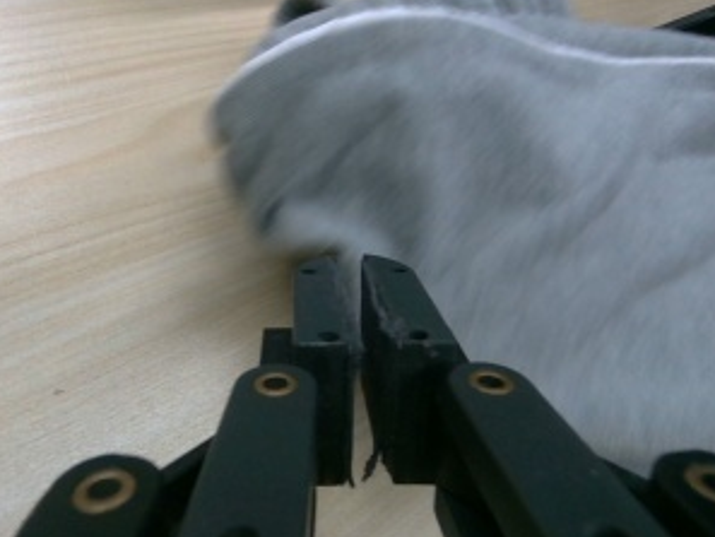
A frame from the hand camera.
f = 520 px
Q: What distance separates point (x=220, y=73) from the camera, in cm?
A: Maybe 20.6 cm.
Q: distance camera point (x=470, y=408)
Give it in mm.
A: 66 mm or so.
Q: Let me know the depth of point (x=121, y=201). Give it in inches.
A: Roughly 6.1 in.
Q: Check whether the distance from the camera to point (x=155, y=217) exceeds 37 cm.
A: no
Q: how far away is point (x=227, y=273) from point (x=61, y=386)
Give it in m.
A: It's about 0.054 m.
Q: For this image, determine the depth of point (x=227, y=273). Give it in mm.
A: Looks like 153 mm.
